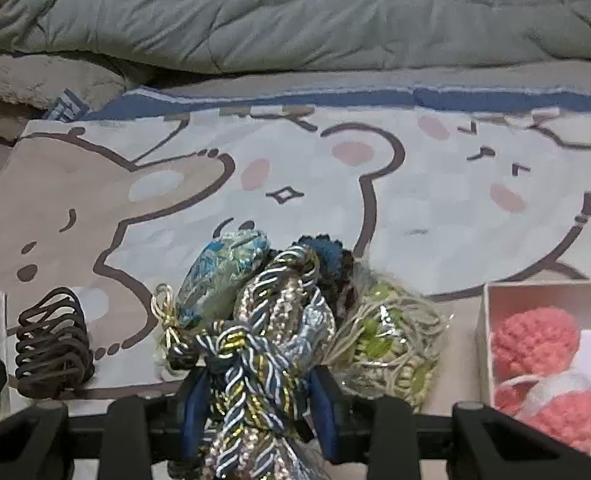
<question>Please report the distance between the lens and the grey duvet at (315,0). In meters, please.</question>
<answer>Around 0.681 meters.</answer>
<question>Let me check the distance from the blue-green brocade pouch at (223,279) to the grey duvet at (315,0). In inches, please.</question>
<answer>Around 22.5 inches.</answer>
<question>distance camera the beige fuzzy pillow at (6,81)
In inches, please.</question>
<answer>I'd estimate 24.9 inches.</answer>
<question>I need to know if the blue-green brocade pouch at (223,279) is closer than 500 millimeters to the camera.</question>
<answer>yes</answer>
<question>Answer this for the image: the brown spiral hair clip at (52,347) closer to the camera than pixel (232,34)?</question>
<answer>yes</answer>
